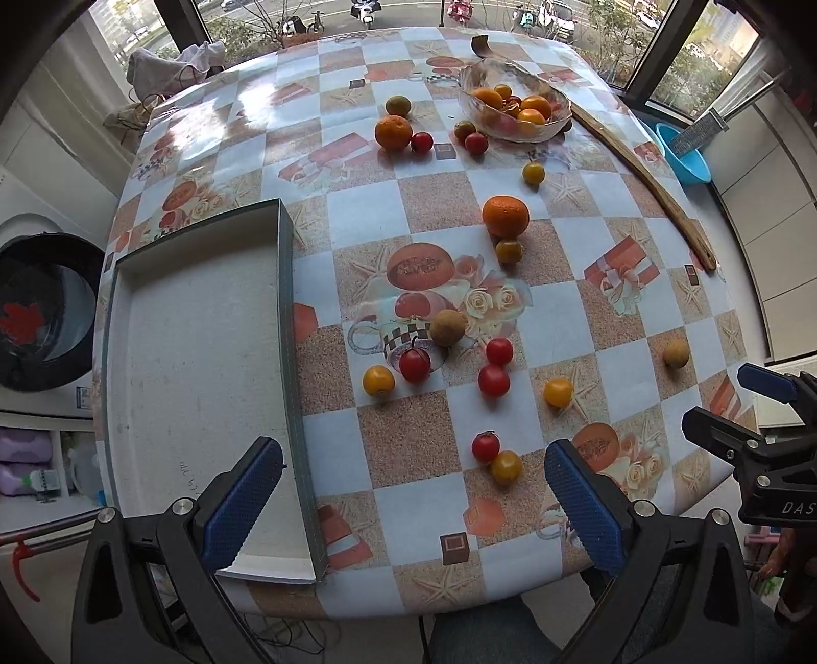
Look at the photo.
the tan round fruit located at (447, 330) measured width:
27 millimetres.
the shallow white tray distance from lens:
219 millimetres.
